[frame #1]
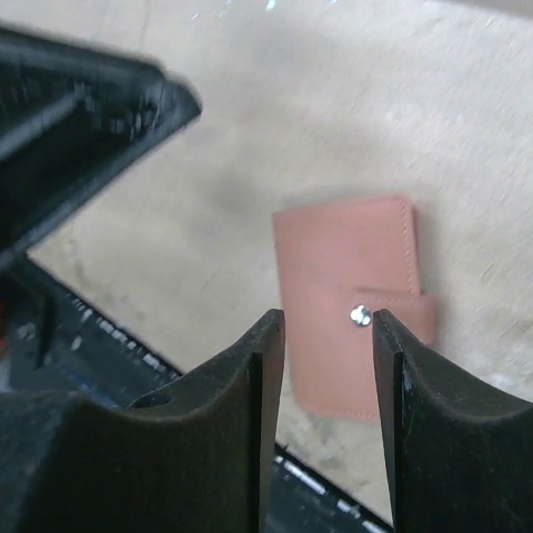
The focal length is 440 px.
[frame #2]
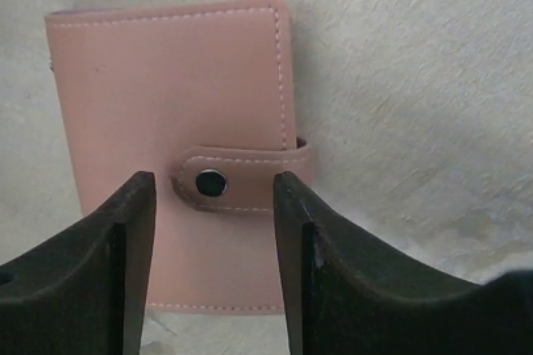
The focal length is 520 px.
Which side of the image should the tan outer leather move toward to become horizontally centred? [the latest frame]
right
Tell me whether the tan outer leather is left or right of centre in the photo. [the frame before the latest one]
right
